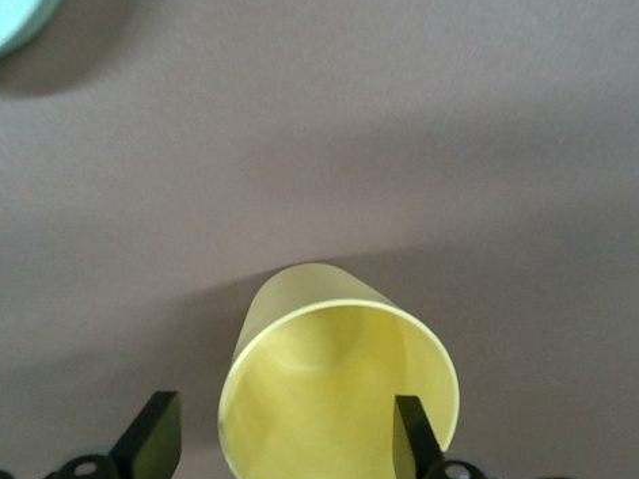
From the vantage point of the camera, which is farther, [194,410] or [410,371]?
[194,410]

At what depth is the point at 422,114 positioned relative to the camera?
23.1 cm

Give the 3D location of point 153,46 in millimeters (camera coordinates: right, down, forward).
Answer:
(-67, -78, 212)

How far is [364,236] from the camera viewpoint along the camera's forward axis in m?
0.238

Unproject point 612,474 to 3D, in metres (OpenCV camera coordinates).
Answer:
(0.157, 0.126, 0.279)

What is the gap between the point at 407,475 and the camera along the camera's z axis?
13.0 cm

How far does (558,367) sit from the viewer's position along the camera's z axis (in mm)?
263

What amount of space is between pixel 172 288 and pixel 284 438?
84 millimetres

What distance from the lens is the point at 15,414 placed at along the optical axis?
0.768 feet

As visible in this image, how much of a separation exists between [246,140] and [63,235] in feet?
0.287

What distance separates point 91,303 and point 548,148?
0.217m

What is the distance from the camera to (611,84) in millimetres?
239

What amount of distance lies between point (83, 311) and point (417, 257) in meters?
0.151

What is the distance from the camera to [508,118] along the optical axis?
0.237 metres

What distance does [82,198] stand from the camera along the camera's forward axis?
220 mm

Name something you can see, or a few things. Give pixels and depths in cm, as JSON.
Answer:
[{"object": "cup", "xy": [339, 392], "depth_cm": 22.0}]

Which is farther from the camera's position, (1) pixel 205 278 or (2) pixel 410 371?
(1) pixel 205 278
